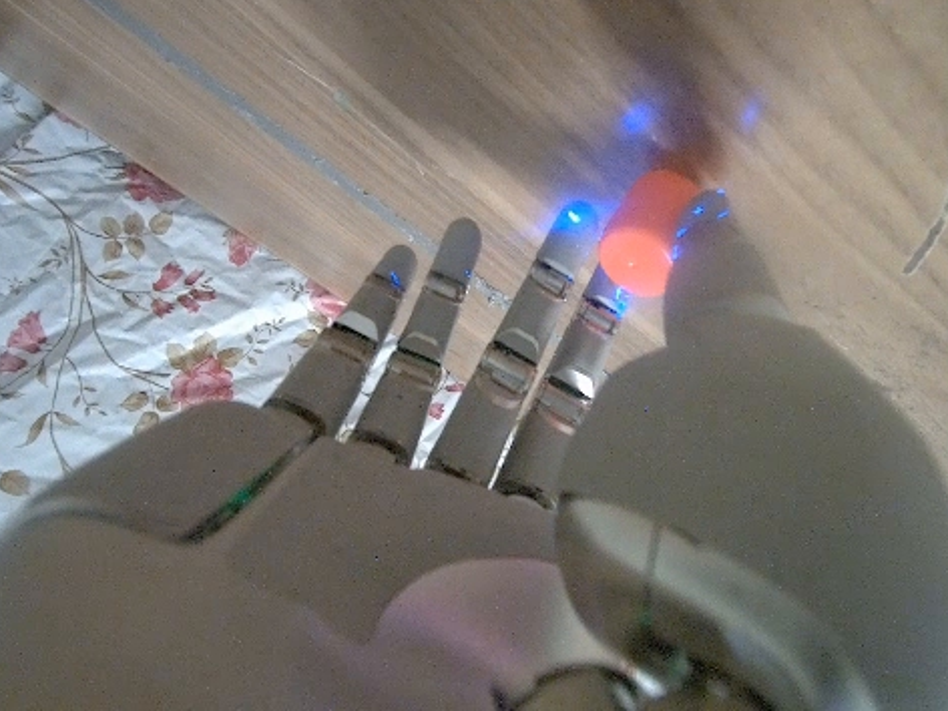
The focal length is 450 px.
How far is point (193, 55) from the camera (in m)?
0.22
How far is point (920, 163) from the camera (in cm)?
10.8
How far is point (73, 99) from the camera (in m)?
0.36
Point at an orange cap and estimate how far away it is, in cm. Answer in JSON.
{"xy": [639, 238], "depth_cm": 12.6}
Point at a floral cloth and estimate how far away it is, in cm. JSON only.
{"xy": [59, 308], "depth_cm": 42.1}
